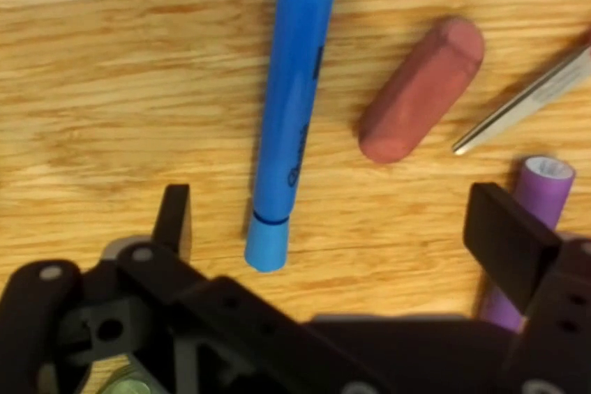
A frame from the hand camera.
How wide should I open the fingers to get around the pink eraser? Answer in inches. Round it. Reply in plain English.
1 in or so.
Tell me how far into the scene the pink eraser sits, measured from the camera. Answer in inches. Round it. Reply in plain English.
It's roughly 7 in from the lens.
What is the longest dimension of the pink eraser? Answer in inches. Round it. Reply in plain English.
Around 2 in long.
